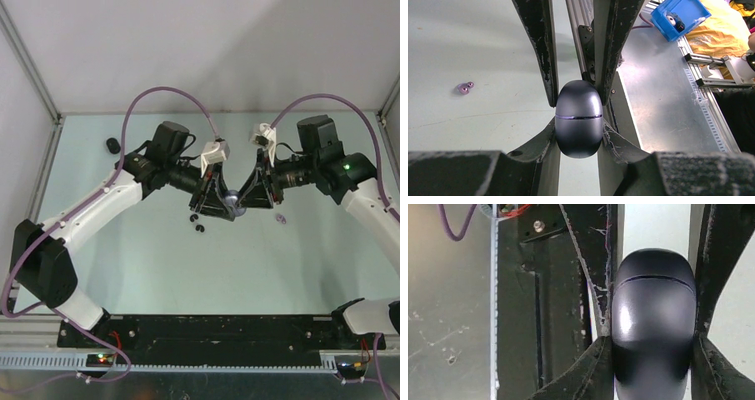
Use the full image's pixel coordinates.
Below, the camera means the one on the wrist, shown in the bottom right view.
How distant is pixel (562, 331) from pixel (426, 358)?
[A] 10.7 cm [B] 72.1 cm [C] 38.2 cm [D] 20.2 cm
[D]
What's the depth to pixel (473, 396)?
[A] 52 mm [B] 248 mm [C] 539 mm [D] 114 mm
[C]
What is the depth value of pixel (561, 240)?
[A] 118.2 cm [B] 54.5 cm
[B]
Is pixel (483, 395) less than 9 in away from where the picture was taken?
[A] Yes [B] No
[B]
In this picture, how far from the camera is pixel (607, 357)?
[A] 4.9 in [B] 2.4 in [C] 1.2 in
[A]
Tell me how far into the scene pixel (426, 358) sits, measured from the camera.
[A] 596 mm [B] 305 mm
[A]
